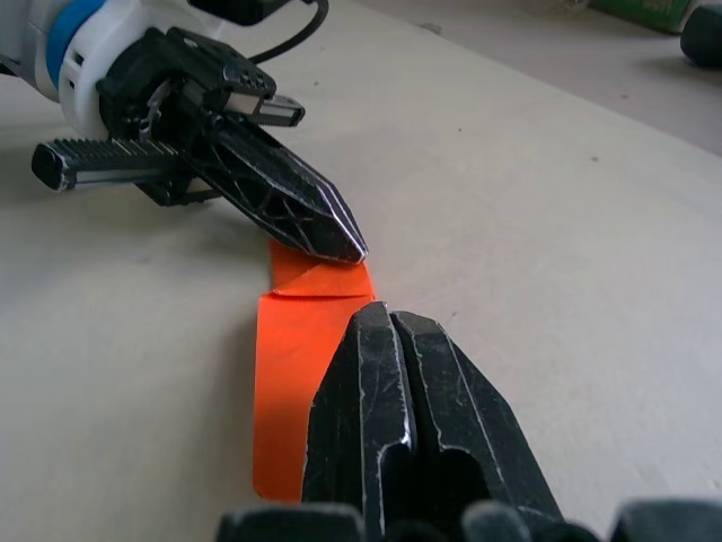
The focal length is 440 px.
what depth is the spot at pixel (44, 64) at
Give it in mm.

The camera is 153 mm from the spot at pixel (44, 64).

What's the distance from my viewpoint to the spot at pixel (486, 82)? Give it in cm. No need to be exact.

I'd estimate 26 cm.

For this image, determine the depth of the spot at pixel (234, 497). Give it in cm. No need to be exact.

Close to 11 cm.

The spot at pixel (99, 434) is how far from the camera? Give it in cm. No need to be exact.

12 cm, roughly.

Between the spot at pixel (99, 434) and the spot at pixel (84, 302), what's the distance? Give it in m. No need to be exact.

That's roughly 0.05 m.

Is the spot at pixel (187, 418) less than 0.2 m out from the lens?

Yes.

